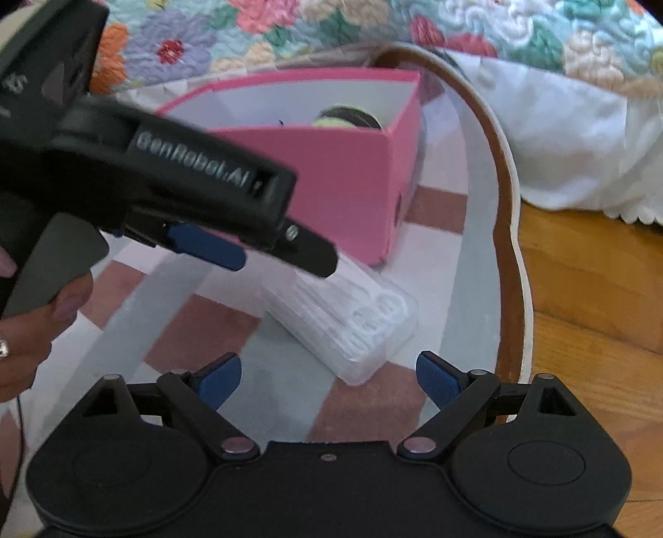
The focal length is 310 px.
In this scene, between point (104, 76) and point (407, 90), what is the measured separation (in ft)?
1.632

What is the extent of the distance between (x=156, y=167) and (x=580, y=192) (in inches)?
14.32

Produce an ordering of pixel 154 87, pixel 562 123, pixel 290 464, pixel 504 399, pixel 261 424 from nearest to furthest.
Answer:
pixel 290 464 < pixel 504 399 < pixel 261 424 < pixel 562 123 < pixel 154 87

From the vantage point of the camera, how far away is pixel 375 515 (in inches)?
1.56

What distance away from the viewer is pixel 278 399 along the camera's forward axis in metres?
0.172

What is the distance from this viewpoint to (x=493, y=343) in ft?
0.595

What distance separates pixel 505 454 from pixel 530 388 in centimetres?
3.5

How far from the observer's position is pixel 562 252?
0.234 meters

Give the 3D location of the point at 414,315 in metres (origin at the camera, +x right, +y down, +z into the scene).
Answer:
(0.052, 0.017, 0.177)

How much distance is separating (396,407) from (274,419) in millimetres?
70

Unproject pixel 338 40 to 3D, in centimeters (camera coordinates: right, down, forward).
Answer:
(1.5, -31.7, 30.3)

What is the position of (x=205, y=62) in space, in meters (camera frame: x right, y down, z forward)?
(-0.188, -0.347, 0.356)

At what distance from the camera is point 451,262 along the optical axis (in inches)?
9.08

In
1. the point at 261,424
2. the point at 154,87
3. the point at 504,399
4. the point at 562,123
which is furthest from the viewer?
the point at 154,87

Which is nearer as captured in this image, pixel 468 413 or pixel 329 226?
pixel 468 413

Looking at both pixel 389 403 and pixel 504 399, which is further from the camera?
pixel 389 403

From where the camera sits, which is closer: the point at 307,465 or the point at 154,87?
the point at 307,465

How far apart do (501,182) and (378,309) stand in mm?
210

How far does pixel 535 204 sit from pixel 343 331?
0.271 meters

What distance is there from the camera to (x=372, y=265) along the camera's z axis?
225 millimetres

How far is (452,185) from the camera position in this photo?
0.977ft

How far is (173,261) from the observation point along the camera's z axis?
0.259 m

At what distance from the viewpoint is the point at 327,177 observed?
0.576 feet
